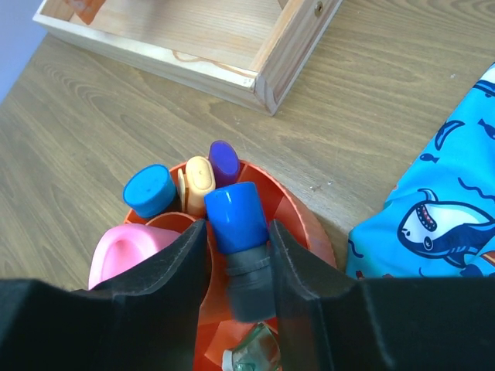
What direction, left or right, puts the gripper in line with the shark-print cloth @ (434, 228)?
right
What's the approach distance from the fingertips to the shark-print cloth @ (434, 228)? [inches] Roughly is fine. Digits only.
1
